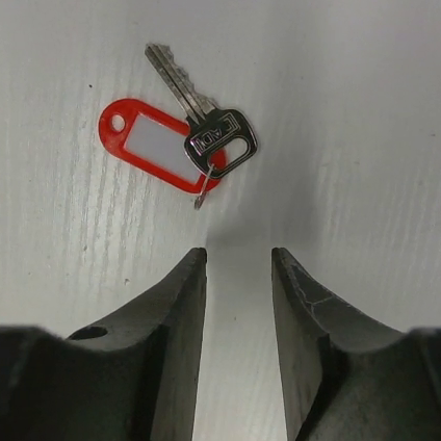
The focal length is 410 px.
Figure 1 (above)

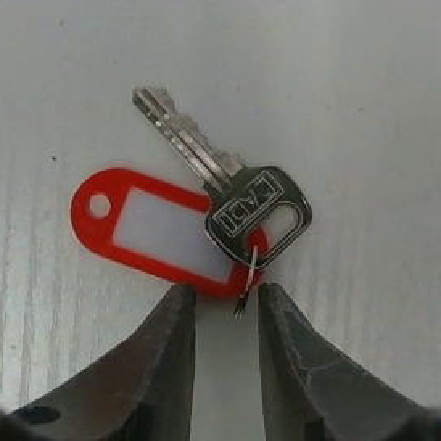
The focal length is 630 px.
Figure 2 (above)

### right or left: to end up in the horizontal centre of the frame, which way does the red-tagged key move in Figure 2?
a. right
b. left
a

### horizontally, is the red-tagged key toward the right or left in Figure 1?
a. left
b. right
a

